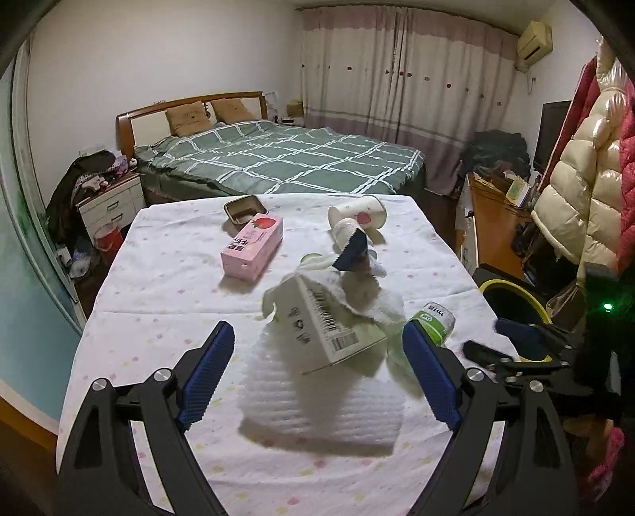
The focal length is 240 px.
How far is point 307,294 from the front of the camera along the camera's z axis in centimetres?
18.0

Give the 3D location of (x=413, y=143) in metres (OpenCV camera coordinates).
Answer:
(1.243, -1.485, 2.627)

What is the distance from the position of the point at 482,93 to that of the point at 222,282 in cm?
331.9

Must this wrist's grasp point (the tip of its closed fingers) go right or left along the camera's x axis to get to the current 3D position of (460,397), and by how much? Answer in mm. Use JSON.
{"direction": "right", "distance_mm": 52}

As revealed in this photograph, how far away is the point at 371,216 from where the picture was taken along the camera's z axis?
0.416 meters

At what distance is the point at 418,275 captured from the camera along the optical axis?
0.362 meters

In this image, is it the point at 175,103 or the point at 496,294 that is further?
the point at 175,103

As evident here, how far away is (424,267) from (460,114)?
293.3cm

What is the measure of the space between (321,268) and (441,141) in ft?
10.078

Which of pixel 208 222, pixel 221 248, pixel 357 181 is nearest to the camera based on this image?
pixel 221 248

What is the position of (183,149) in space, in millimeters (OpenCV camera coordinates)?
(-1057, -905, 1609)

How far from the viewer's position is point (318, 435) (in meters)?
0.177

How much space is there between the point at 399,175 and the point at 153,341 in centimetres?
137.3

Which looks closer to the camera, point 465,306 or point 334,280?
point 334,280

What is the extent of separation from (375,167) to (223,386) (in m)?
1.378

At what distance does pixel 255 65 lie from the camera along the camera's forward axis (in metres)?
2.307

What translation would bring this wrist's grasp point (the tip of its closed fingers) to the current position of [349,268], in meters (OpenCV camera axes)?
(0.032, -0.029, 0.090)

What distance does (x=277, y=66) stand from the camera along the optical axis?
100.99 inches

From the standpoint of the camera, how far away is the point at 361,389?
0.214 meters

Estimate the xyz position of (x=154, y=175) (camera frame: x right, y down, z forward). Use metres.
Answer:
(-1.174, -0.634, 1.425)

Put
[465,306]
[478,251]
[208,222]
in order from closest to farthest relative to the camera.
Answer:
1. [465,306]
2. [208,222]
3. [478,251]

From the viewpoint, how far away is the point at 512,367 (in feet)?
0.400

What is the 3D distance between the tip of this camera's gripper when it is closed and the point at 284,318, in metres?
0.059

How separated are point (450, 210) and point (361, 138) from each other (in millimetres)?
1272

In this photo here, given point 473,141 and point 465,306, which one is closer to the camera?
point 465,306

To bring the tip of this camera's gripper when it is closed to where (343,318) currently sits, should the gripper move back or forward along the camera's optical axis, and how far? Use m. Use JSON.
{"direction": "forward", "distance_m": 0.066}

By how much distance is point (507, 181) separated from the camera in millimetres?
1424
